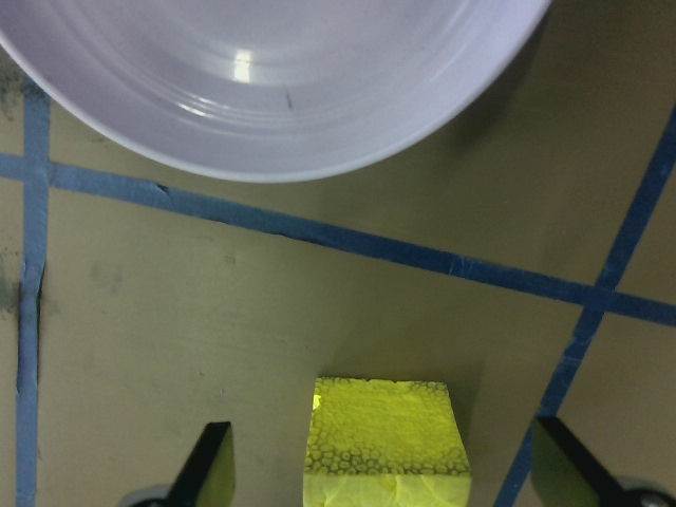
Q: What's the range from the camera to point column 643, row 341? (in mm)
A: 217 millimeters
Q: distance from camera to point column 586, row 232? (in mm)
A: 200 millimeters
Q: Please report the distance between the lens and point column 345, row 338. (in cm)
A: 21.8 centimeters
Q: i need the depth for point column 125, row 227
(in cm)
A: 20.2 centimeters
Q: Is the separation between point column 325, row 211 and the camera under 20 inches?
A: Yes
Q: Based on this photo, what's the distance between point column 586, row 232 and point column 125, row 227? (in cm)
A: 19.0 centimeters
